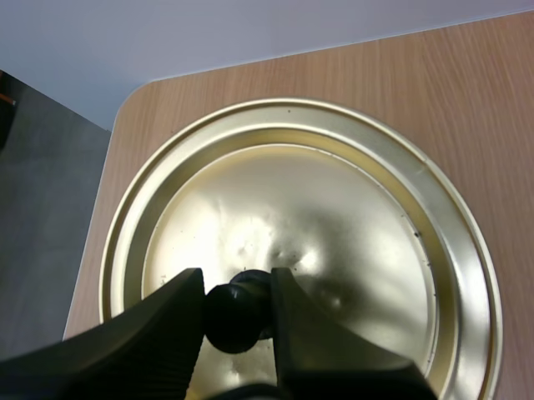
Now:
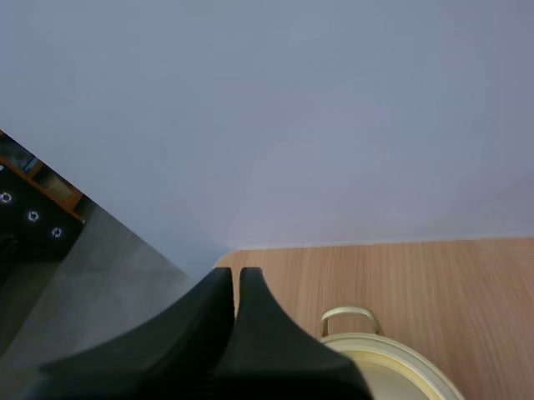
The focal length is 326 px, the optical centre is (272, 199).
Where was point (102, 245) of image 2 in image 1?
[42, 128]
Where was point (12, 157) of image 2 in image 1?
out of view
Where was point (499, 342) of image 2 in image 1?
[464, 149]
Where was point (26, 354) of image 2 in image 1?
out of view
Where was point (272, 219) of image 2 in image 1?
[172, 19]
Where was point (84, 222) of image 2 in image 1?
[15, 103]
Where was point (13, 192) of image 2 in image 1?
out of view
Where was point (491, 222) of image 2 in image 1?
out of view
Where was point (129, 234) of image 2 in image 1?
[70, 113]
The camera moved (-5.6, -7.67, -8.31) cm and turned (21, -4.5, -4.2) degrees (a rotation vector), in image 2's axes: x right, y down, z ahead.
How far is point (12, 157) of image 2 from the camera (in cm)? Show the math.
Match in image 1: out of view, so can't triangulate
Depth ≈ 175.3 cm
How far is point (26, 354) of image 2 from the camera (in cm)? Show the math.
Match in image 1: out of view, so can't triangulate
Depth ≈ 147.4 cm
